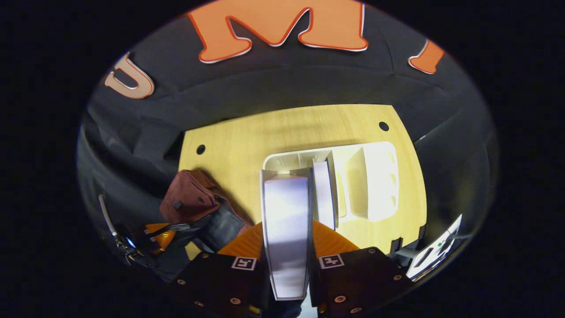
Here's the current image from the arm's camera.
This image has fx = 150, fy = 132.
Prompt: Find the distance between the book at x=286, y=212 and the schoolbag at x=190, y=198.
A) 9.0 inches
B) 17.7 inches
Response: B

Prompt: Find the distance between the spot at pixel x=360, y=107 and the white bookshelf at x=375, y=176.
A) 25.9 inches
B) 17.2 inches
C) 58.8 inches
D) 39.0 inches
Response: B

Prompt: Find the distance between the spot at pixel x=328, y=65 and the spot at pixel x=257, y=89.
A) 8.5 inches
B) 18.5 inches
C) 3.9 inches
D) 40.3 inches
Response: A

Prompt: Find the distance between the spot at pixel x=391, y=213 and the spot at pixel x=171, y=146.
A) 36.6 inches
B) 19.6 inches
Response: A

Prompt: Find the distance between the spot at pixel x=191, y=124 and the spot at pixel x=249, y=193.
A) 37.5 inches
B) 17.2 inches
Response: B

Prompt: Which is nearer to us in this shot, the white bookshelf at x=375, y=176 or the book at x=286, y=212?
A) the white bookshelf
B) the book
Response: B

